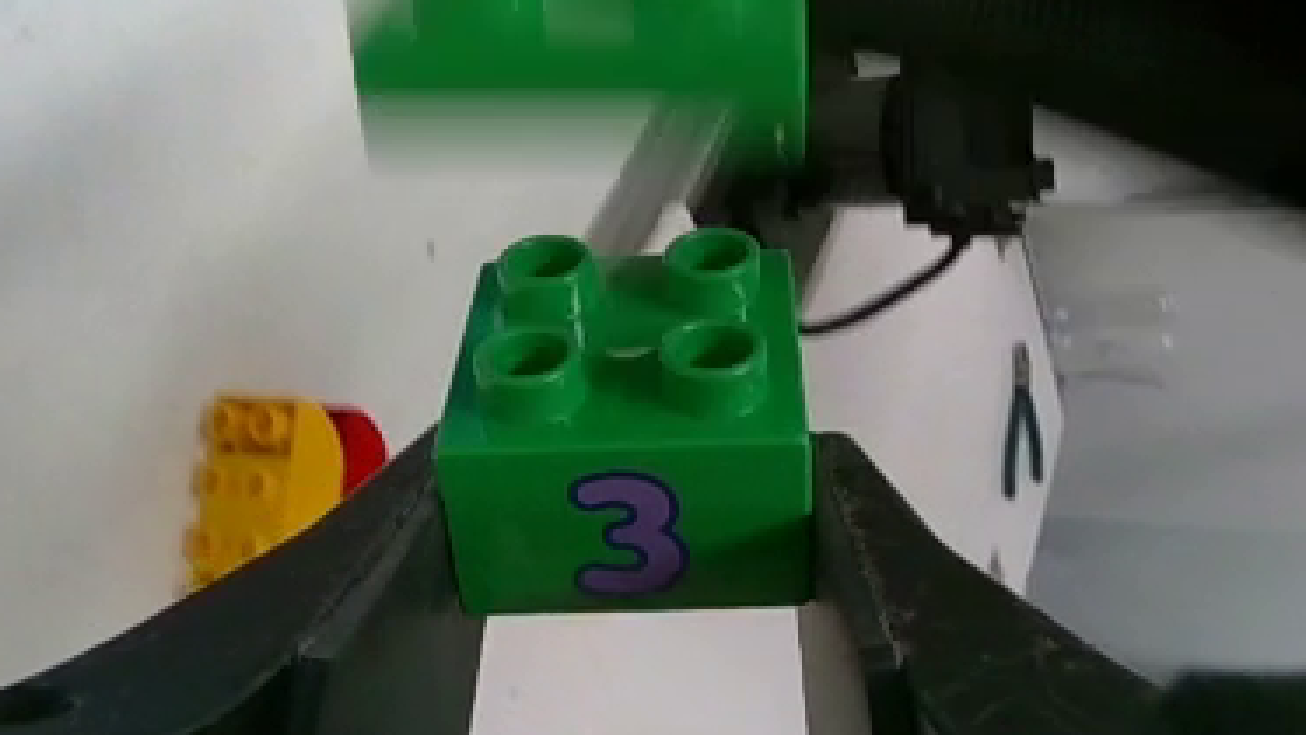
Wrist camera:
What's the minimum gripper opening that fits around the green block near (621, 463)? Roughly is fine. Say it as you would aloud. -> Thirty-two millimetres
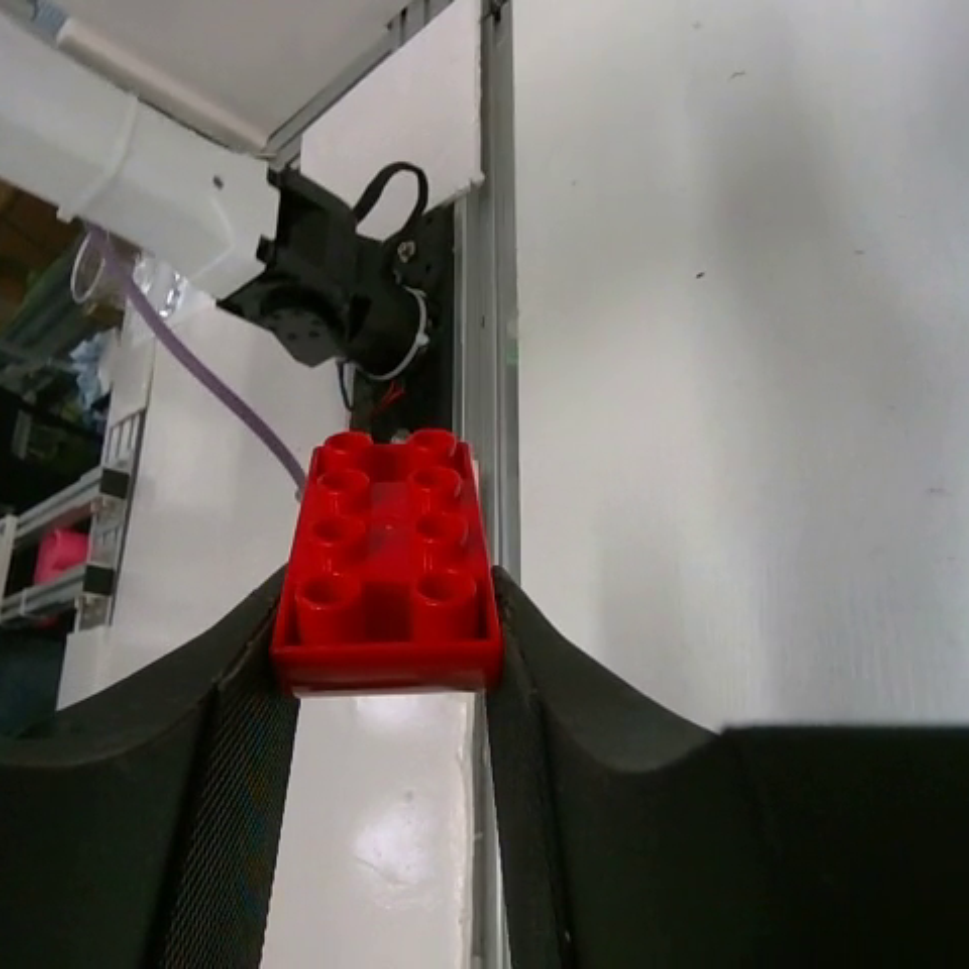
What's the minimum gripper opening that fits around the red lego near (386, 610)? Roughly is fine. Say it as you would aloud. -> Thirty-one millimetres
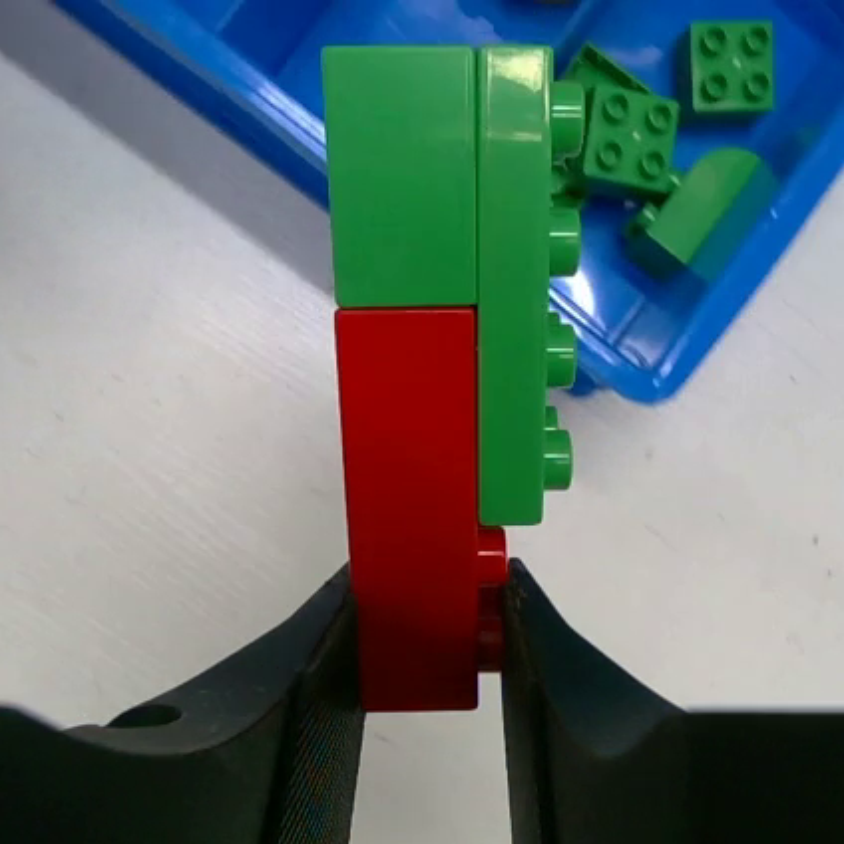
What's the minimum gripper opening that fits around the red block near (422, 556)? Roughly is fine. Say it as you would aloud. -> Nineteen millimetres
